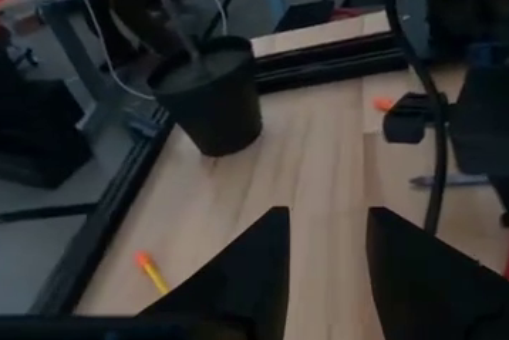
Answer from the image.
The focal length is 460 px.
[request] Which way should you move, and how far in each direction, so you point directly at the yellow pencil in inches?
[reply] Left by 5.7 inches, down by 6.9 inches
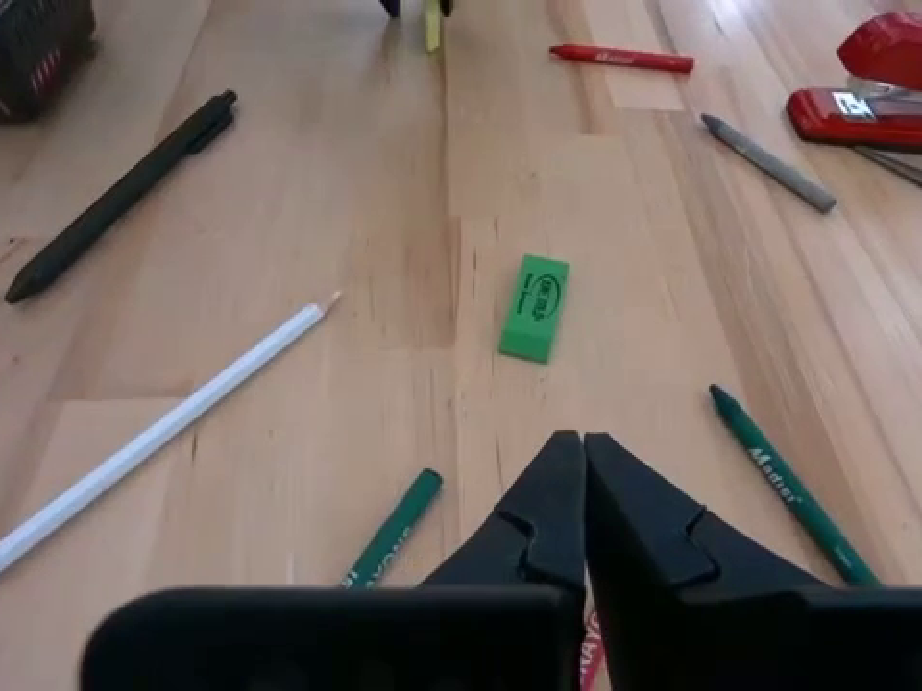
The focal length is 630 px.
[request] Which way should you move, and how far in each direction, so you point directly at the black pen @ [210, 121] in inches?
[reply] Left by 6.4 inches, up by 2.1 inches
